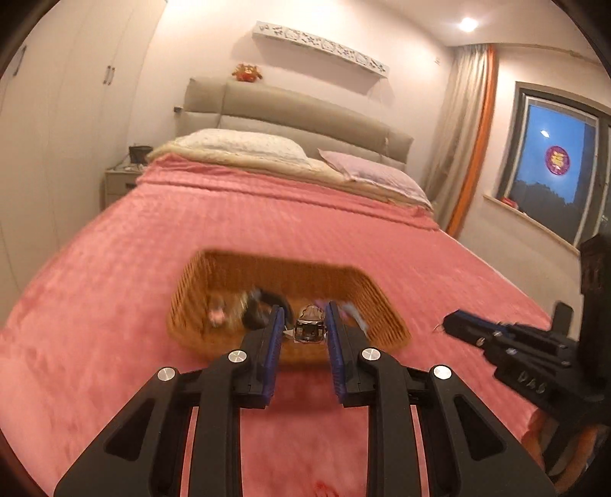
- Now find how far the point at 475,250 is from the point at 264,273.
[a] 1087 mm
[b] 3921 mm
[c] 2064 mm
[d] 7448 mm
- c
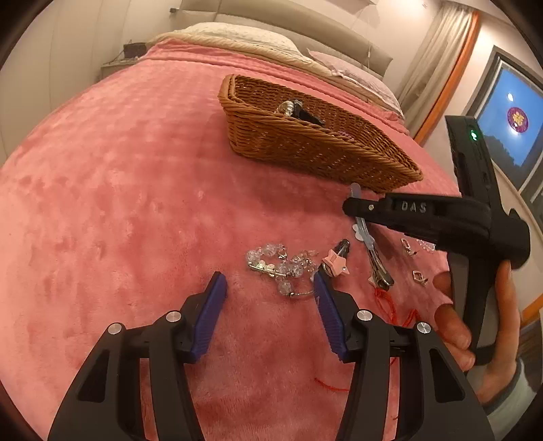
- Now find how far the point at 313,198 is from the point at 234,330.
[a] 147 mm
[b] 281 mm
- a
